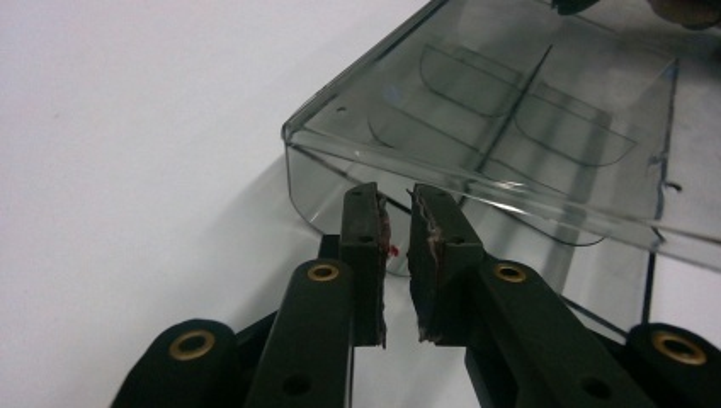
How far off is the spot at pixel (121, 267) from whoever took this picture?

Approx. 135 millimeters.

Which is at a greater distance from the camera, the spot at pixel (670, 226) or the box seen at (510, 109)?

The box seen at (510, 109).

what depth is the spot at pixel (495, 164) at

Approx. 188 millimeters.

what depth is the spot at pixel (342, 85) at

Approx. 147 millimeters.

Please report the distance between the lens and the spot at pixel (500, 289).

Approx. 68 millimeters.

the spot at pixel (415, 90) or the spot at pixel (92, 165) nearer to camera

The spot at pixel (92, 165).

